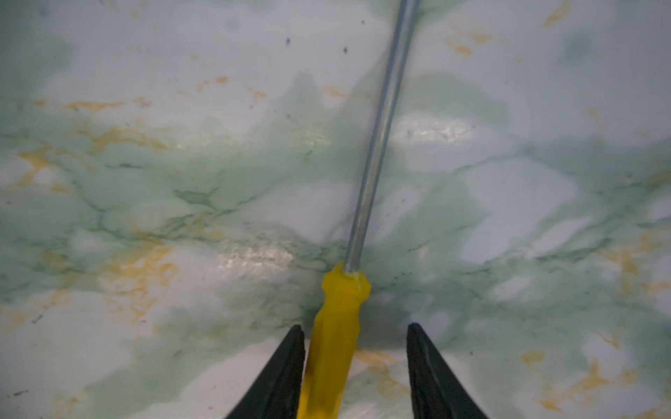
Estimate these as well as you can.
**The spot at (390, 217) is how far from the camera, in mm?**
88 millimeters

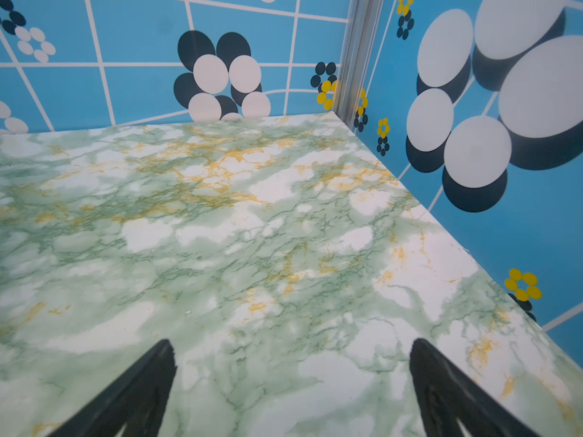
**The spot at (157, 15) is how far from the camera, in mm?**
331 millimeters

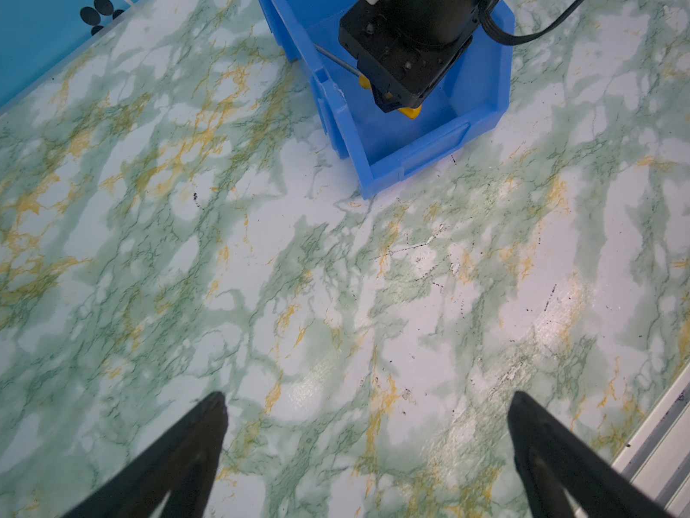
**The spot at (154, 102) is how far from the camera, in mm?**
351 millimeters

